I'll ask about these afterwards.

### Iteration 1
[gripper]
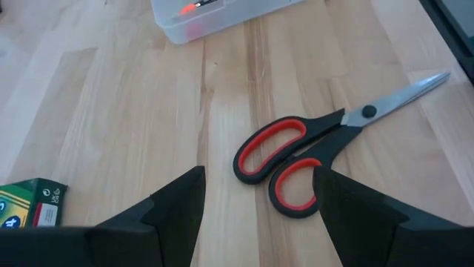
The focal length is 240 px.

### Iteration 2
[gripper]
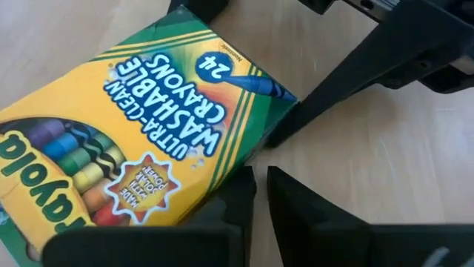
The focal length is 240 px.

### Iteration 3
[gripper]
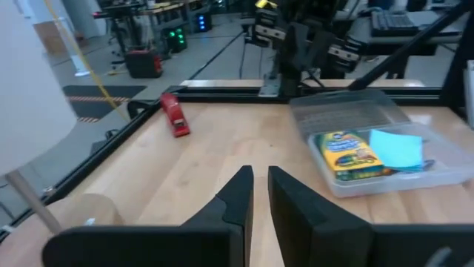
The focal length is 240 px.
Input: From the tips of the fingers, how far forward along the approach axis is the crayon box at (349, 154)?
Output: 24.2 centimetres
